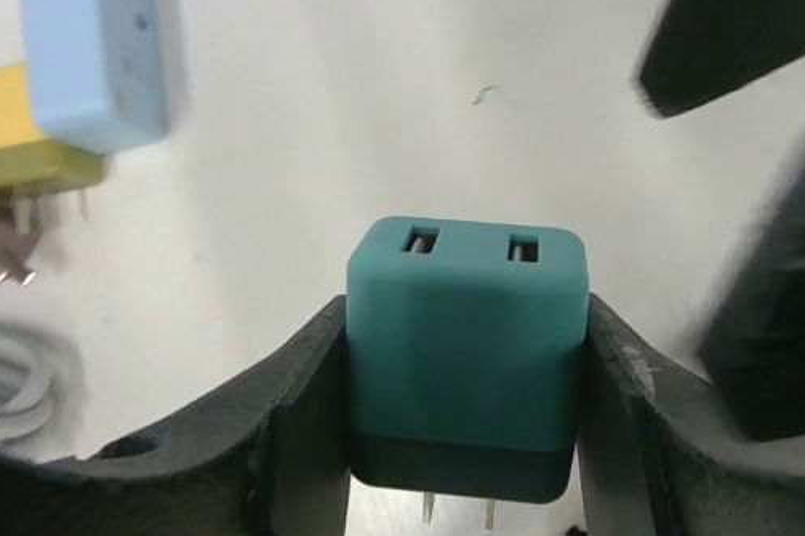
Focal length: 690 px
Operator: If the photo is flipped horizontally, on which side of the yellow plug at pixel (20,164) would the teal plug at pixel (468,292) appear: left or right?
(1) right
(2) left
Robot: (2) left
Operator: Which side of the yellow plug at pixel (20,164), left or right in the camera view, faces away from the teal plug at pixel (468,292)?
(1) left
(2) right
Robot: (1) left
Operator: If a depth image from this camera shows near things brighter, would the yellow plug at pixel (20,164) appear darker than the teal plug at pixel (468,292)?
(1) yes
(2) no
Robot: (1) yes
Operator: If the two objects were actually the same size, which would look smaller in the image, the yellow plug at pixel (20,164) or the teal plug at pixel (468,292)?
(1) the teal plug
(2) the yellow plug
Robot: (2) the yellow plug
